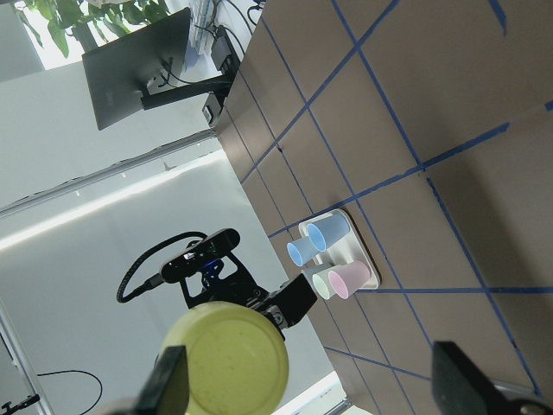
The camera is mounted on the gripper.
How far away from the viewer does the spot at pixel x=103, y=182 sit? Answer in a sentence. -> The distance from the camera to the spot at pixel x=103, y=182 comes out to 58.2 in.
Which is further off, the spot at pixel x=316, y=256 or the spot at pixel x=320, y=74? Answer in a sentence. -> Of the two, the spot at pixel x=316, y=256 and the spot at pixel x=320, y=74, the farther is the spot at pixel x=316, y=256.
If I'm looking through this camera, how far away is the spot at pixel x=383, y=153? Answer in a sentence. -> The camera sees the spot at pixel x=383, y=153 at a depth of 30.3 in.
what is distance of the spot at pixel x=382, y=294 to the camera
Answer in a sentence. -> The distance from the camera to the spot at pixel x=382, y=294 is 39.6 in.
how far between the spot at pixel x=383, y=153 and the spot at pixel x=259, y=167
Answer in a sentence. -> The straight-line distance between the spot at pixel x=383, y=153 and the spot at pixel x=259, y=167 is 25.3 in.
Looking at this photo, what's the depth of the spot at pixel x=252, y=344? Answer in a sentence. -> The distance between the lens and the spot at pixel x=252, y=344 is 9.9 in.
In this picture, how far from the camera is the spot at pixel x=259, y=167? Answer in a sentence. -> The z-distance from the camera to the spot at pixel x=259, y=167 is 53.2 in.
